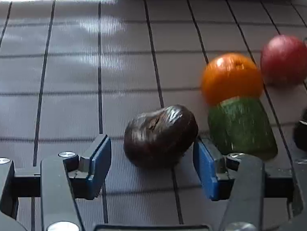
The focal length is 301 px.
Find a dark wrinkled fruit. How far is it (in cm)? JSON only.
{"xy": [160, 135], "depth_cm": 14.5}
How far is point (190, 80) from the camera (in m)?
0.21
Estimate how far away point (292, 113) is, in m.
0.20
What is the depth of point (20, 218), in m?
0.14
